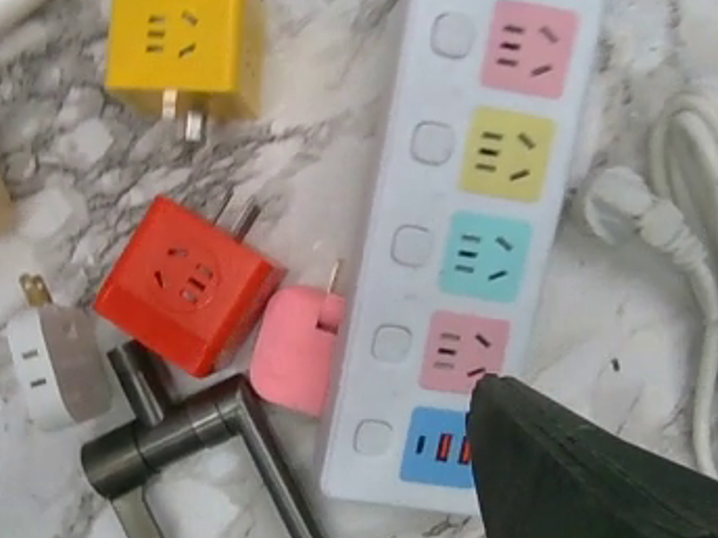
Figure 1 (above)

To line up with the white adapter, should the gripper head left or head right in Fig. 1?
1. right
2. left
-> 2
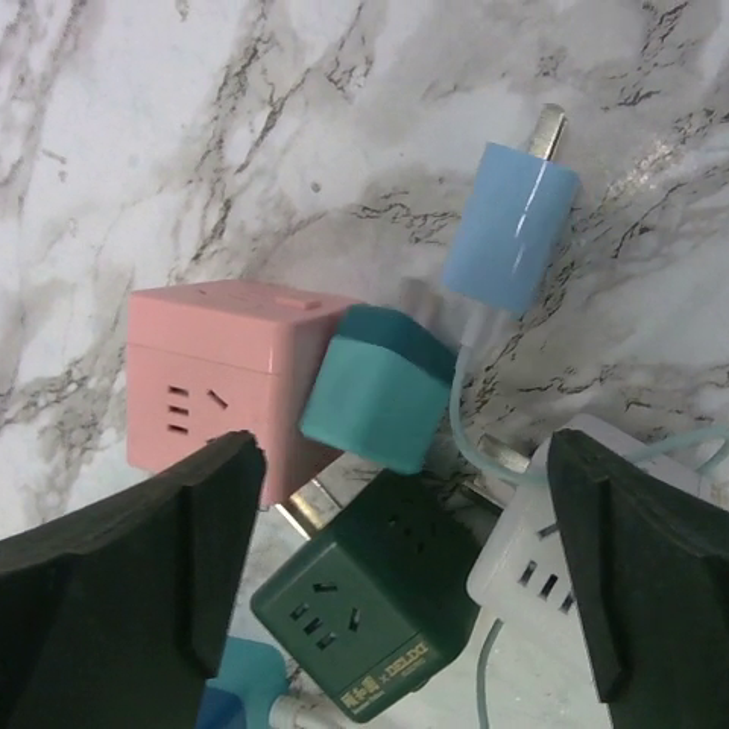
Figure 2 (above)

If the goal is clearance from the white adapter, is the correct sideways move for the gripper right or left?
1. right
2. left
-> 2
